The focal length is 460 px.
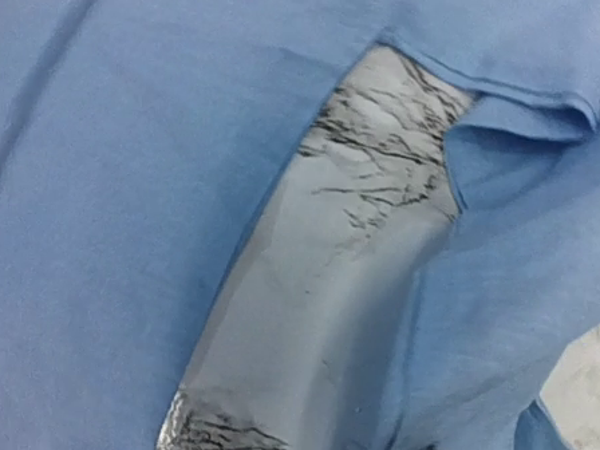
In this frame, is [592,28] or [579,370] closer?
[592,28]

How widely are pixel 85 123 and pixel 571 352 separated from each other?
0.710ft

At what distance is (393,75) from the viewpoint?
0.534 ft

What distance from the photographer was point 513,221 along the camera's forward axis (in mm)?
121

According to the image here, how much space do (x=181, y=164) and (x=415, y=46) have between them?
0.097 metres

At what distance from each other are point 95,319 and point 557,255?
147 millimetres

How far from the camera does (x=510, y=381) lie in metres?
0.111

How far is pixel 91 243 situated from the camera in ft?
0.482

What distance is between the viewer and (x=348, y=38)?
0.159 meters

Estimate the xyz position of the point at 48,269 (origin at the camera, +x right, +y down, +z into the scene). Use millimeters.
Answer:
(-88, 14, 144)

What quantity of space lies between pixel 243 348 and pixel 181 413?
33 mm

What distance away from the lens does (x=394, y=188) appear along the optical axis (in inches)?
6.41

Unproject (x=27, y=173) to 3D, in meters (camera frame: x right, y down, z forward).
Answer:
(-0.096, -0.019, 0.143)

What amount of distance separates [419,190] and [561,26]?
0.279 feet

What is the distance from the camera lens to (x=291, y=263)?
0.158 m

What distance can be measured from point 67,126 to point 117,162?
2.3 centimetres

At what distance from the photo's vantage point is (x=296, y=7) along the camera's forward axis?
0.513ft

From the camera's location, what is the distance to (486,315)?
110mm

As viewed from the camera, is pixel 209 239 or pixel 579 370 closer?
pixel 209 239

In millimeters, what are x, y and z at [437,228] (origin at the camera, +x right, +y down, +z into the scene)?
(50, 1, 165)

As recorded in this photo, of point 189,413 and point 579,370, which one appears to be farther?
point 579,370
